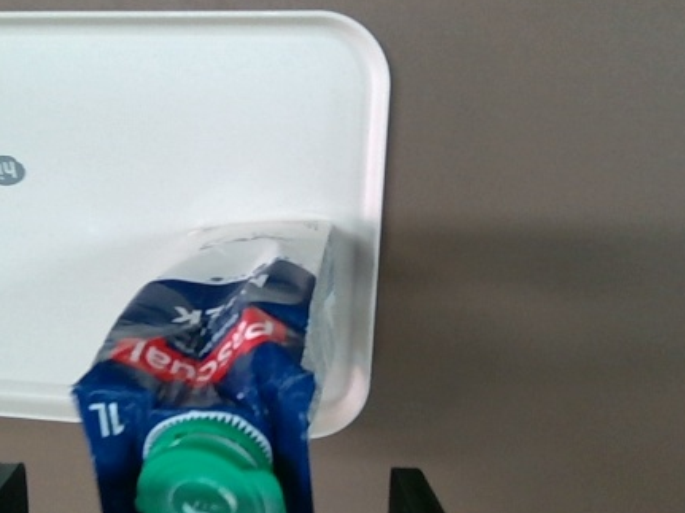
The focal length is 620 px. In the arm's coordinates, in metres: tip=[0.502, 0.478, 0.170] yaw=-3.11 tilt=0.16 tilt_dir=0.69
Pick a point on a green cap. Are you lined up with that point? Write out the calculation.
Green cap: at (210, 494)
Where the gripper would land: (215, 483)
Gap right in the picture ≈ 0.003 m
Gap up in the picture ≈ 0.011 m
Picture right, in the arm's axes = (cos(yaw), sin(yaw)) = (cos(-3.11), sin(-3.11)) = (-1.000, -0.032)
Picture up, in the arm's axes = (-sin(yaw), cos(yaw)) = (0.032, -1.000)
Move = gap right · picture right + gap up · picture up = 0.003 · (-1.000, -0.032) + 0.011 · (0.032, -1.000) = (-0.003, -0.011) m
New position = tip + move = (0.502, 0.478) + (-0.003, -0.011) = (0.499, 0.467) m
Length of the move = √((-0.003)² + (-0.011)²) = 0.011 m
Lined up (within 0.02 m)? 0.011 < 0.02, so yes
